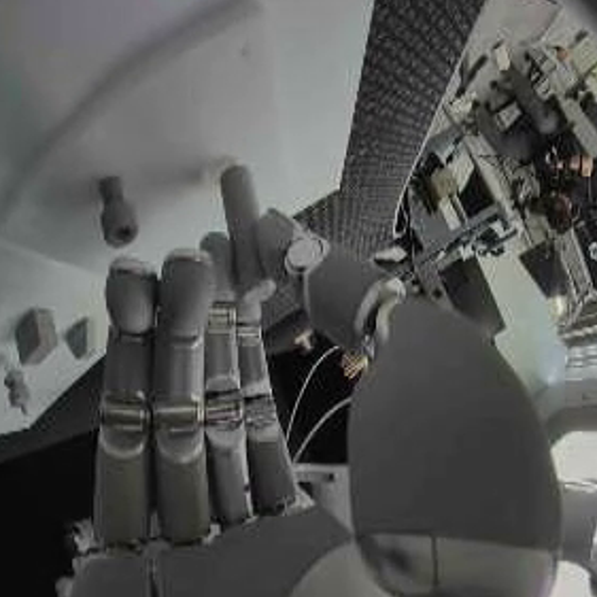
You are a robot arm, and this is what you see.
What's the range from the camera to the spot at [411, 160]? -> I'd say 27.7 centimeters.
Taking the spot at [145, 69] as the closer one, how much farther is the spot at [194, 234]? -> 9.9 centimeters farther.
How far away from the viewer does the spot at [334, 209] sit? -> It's roughly 28.0 centimeters from the lens.
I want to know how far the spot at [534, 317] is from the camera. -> Looks like 236.9 centimeters.
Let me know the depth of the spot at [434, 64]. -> Around 15.4 centimeters.
